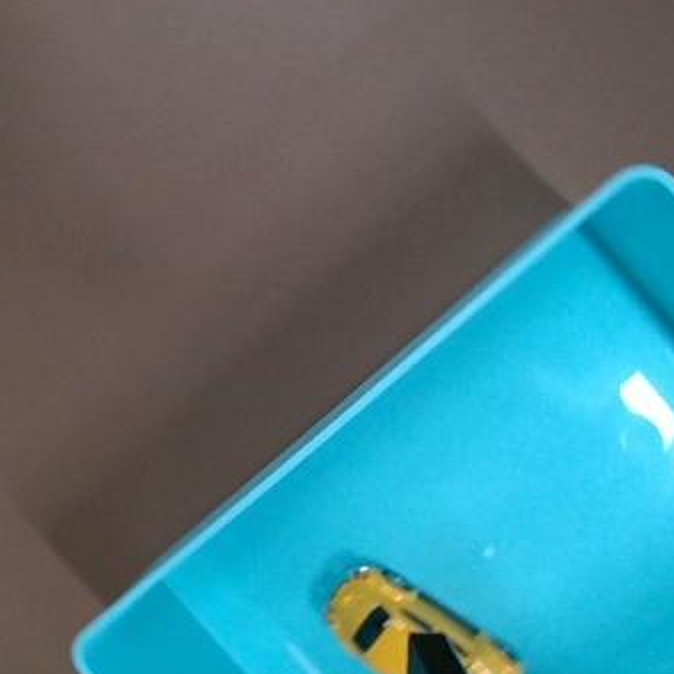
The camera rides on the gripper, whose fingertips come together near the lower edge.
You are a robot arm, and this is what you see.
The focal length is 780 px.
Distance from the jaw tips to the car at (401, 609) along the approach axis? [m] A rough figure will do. Approximately 0.22 metres.
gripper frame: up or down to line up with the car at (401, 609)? Down.
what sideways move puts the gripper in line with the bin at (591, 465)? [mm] Right: 195 millimetres.
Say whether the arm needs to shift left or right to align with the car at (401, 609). Right.
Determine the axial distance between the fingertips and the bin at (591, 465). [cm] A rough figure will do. Approximately 23 centimetres.
